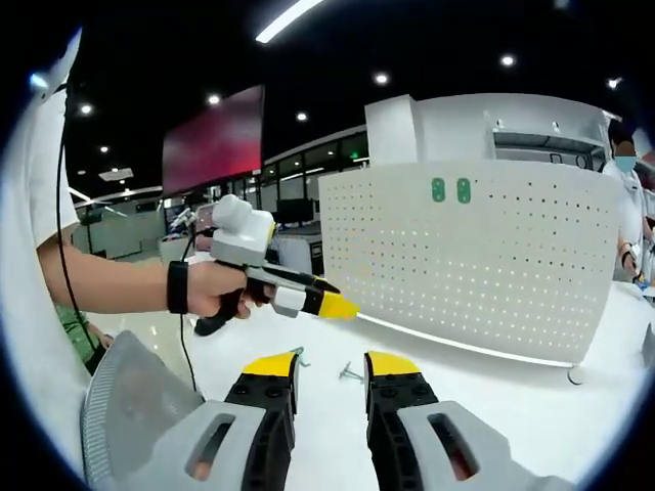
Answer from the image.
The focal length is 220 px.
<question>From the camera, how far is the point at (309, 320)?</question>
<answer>55.2 centimeters</answer>
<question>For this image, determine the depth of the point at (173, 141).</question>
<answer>69.2 centimeters</answer>
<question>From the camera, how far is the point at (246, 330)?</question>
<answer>49.7 centimeters</answer>
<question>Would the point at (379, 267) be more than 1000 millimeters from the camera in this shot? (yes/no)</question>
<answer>no</answer>
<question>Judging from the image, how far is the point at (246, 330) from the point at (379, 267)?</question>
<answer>36.6 centimeters</answer>
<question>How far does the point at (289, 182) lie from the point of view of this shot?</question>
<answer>484.3 centimeters</answer>
